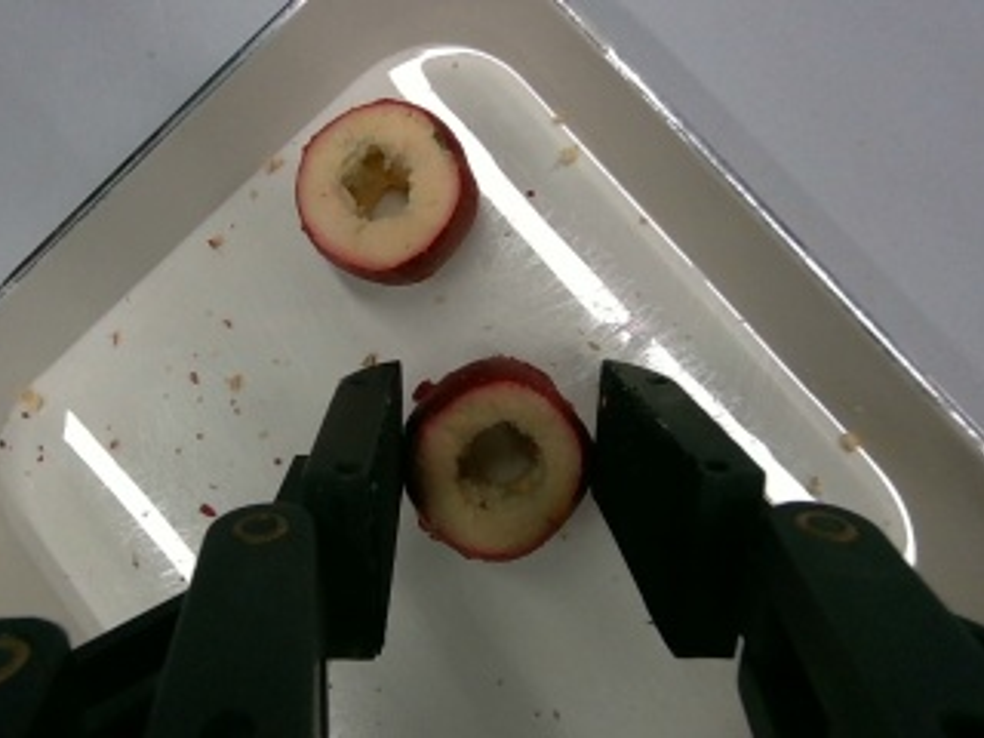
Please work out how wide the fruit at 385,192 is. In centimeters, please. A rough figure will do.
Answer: 3
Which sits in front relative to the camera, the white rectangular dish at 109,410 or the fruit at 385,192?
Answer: fruit
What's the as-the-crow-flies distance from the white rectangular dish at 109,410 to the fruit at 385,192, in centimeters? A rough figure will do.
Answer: 7
